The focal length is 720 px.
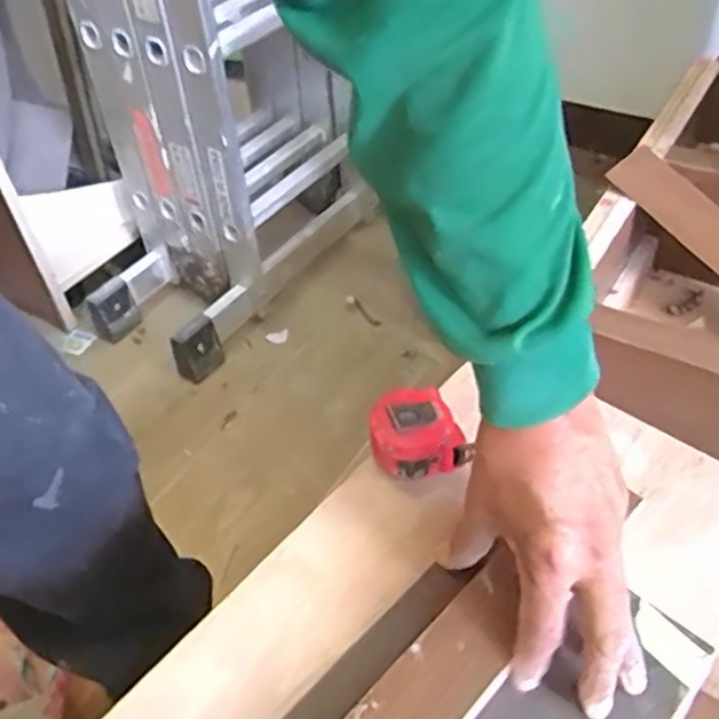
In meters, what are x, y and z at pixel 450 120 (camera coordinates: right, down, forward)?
(0.039, -0.101, 0.305)

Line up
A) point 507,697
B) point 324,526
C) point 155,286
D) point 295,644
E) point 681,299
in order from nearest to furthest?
1. point 507,697
2. point 295,644
3. point 324,526
4. point 681,299
5. point 155,286

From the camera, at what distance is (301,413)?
1092mm

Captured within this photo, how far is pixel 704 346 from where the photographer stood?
2.057ft

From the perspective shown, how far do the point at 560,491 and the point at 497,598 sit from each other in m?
0.10

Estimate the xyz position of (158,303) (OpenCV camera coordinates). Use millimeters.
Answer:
(-359, -99, 1283)

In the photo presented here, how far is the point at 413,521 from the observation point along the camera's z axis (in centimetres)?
50.6

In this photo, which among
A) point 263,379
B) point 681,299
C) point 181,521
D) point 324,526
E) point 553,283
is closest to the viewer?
point 553,283

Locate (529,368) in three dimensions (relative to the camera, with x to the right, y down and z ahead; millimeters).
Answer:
(89, 4, 378)

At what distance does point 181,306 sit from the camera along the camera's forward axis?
4.212ft

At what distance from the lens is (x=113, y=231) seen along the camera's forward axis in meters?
1.31

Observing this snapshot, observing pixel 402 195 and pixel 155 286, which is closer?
pixel 402 195

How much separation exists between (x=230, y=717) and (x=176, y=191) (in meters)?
0.87

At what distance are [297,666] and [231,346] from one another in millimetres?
836

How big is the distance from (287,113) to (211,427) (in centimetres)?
62.4

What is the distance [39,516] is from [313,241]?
90.0cm

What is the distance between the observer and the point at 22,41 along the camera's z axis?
1234mm

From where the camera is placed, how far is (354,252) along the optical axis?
51.79 inches

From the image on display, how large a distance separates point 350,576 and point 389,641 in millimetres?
57

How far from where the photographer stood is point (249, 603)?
1.559ft

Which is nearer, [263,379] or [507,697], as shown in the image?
[507,697]

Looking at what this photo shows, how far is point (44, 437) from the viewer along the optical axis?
49.0 cm

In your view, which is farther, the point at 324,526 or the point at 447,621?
the point at 324,526
